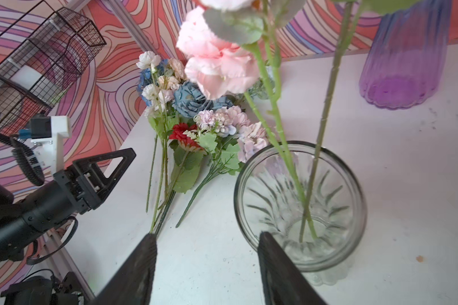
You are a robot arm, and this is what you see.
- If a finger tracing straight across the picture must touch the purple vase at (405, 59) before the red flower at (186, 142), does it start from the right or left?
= right
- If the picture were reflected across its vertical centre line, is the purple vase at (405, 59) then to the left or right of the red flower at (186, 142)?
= left
